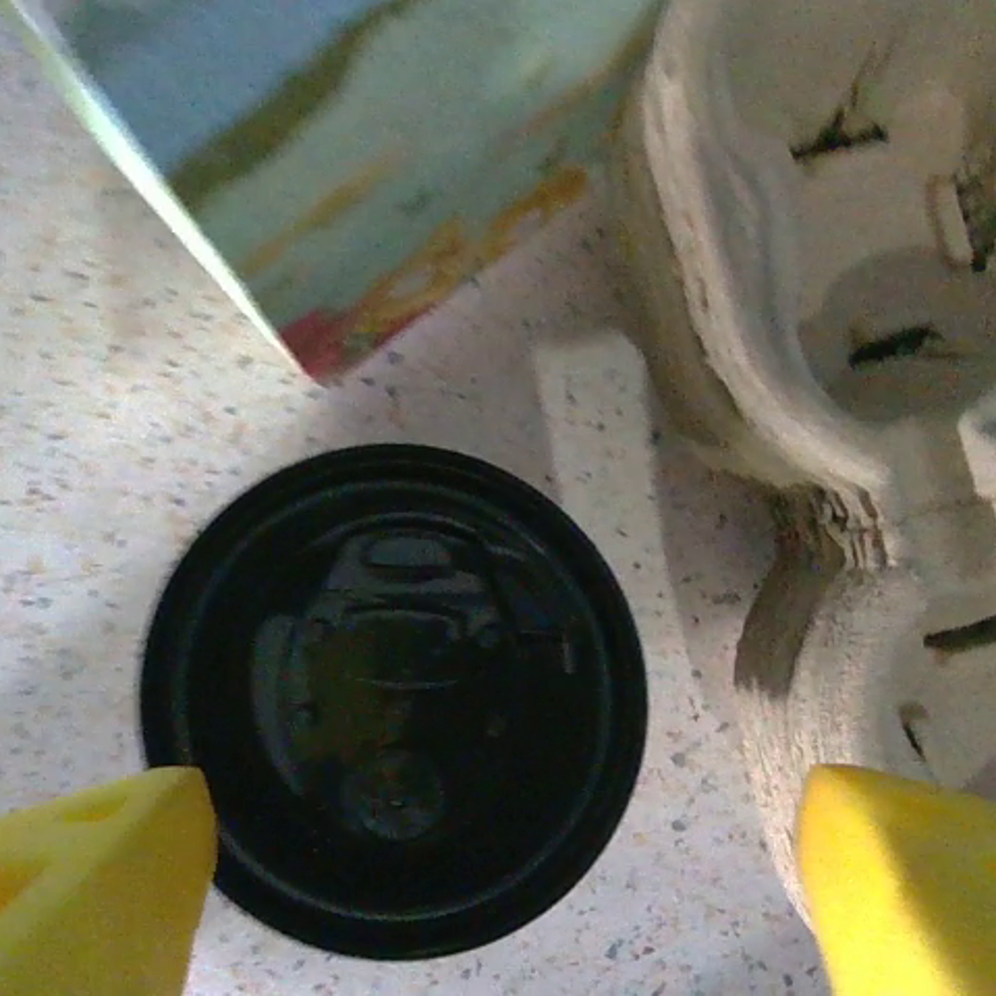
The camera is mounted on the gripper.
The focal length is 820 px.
The lateral shift required before the jaws line up with the black lid @ (393, 669) is 2 centimeters to the left.
The depth of the black lid @ (393, 669) is 16 centimeters.
